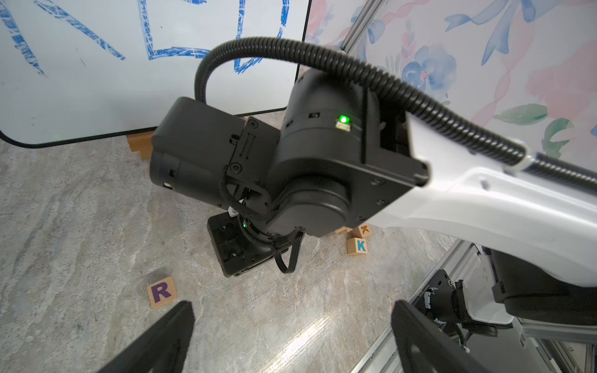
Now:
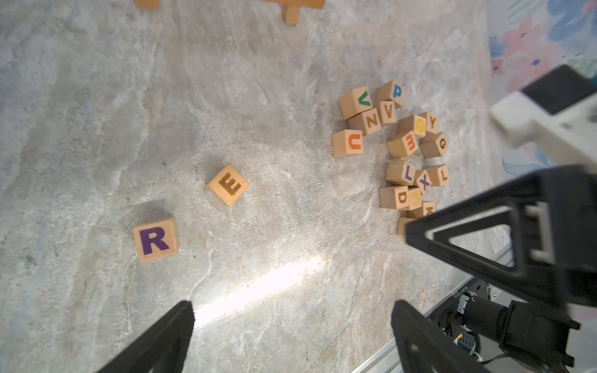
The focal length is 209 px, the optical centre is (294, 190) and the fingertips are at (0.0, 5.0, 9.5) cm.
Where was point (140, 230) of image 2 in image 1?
[151, 286]
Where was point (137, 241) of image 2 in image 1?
[150, 295]
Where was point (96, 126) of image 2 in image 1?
[120, 230]
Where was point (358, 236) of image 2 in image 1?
[315, 262]
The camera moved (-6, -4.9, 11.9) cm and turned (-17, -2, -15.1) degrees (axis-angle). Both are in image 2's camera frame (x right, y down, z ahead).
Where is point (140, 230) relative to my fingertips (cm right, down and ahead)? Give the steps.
Match in image 1: (151, 286)
Lens distortion: small, but non-square pixels can throw off triangulation
Estimated depth ≈ 17.5 cm
Right of the camera = (x - centre x) · depth / focal length = (140 - 294) · 17.5 / 209 = -12.9 cm
Down from the camera = (y - centre y) · depth / focal length = (230 - 190) · 17.5 / 209 = 3.3 cm
Offset = (right, down, depth) - fingertips = (-12.9, 3.3, 17.5) - (0.0, 5.0, 9.5) = (-12.9, -1.7, 8.0) cm
Between the fingers? no
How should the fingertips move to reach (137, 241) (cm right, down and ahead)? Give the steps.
Match in image 1: (150, 295)
Lens distortion: small, but non-square pixels can throw off triangulation
Estimated depth ≈ 17.4 cm
Right of the camera ≈ -13.1 cm
Down from the camera ≈ 4.0 cm
Offset = (right, down, depth) - fingertips = (-13.1, 4.0, 17.4) - (0.0, 5.0, 9.5) = (-13.1, -1.0, 7.9) cm
Between the fingers? no
